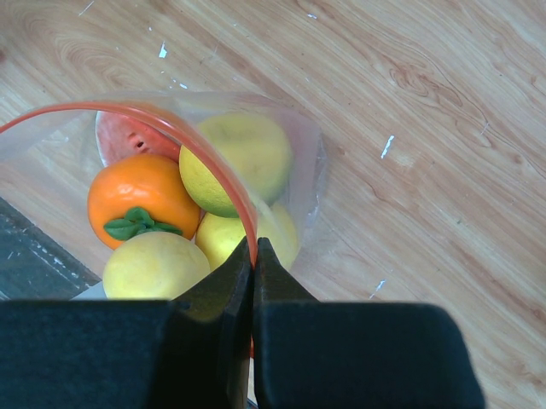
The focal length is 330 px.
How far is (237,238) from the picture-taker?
22.1 centimetres

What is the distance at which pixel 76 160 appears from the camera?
34.3 cm

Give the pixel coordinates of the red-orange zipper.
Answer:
(200,153)

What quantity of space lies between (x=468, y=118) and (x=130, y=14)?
367 mm

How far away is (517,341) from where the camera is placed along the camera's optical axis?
0.340 meters

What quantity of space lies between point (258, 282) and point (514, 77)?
15.18 inches

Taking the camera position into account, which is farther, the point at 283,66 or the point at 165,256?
the point at 283,66

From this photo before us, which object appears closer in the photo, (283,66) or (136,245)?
(136,245)

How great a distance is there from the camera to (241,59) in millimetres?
342

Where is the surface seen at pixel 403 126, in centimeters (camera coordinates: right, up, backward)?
(13.7, 7.8, -34.0)

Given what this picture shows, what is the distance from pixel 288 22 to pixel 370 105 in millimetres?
121

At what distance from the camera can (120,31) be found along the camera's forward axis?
34.3cm

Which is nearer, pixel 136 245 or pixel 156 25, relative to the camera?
pixel 136 245

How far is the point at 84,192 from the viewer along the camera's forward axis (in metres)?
0.343

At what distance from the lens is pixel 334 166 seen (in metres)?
0.341

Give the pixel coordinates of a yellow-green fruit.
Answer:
(243, 153)

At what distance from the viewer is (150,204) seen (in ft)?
0.720

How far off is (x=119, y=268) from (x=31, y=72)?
11.10 inches

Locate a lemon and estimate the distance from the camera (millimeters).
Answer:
[153,266], 190 millimeters

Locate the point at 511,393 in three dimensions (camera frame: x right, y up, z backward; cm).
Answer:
(24.9, -19.7, -34.0)
